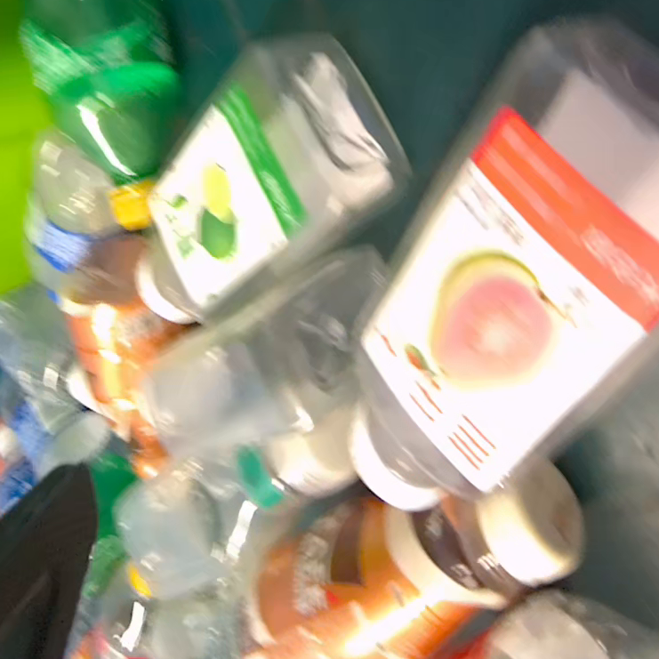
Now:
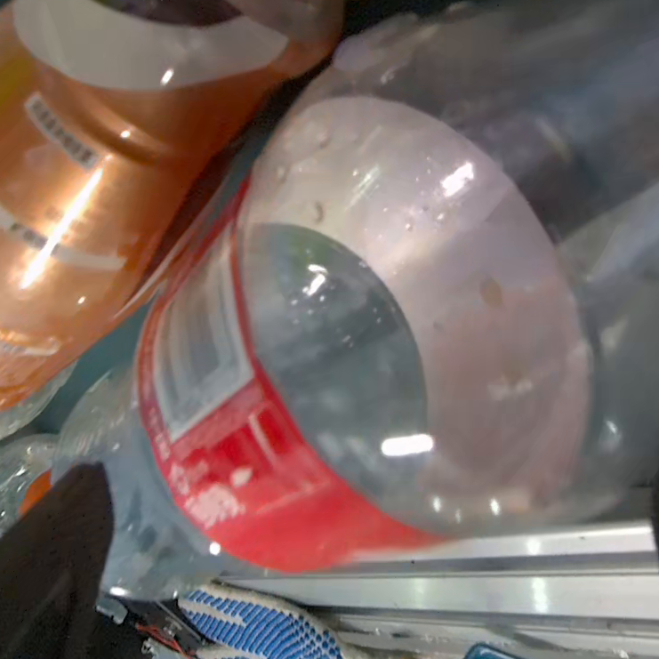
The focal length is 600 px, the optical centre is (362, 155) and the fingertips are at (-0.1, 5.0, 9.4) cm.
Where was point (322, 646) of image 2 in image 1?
out of view
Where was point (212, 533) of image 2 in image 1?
out of view
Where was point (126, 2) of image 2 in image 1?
[446, 569]
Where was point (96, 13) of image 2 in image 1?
[433, 569]
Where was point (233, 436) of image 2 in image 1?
out of view
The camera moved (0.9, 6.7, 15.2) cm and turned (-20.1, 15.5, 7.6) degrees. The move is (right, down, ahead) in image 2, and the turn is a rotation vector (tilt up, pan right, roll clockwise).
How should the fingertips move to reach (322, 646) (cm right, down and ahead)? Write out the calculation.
Same point in image 1: out of view, so can't triangulate
Estimated depth ~ 27.9 cm
Right of the camera ~ -1.9 cm
Down from the camera ~ 21.4 cm
Offset = (right, down, depth) - fingertips = (-1.9, 21.4, 27.9) - (-0.1, 5.0, 9.4) = (-1.8, 16.4, 18.5) cm
Between the fingers? no
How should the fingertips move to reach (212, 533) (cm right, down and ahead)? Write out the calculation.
Same point in image 1: out of view, so can't triangulate
Estimated depth ~ 8.9 cm
Right of the camera ~ -2.2 cm
Down from the camera ~ 5.3 cm
Offset = (right, down, depth) - fingertips = (-2.2, 5.3, 8.9) - (-0.1, 5.0, 9.4) = (-2.1, 0.3, -0.5) cm
Between the fingers? maybe
